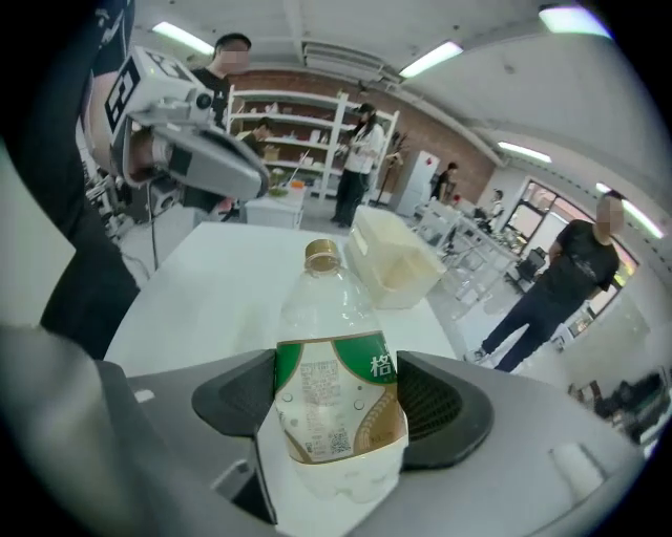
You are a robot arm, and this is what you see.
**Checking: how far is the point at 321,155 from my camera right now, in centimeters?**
271.9 cm

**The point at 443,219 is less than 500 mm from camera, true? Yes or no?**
No

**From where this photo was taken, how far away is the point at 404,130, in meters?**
2.562 m

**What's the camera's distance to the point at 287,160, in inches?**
104.8 in

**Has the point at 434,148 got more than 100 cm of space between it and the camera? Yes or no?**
Yes

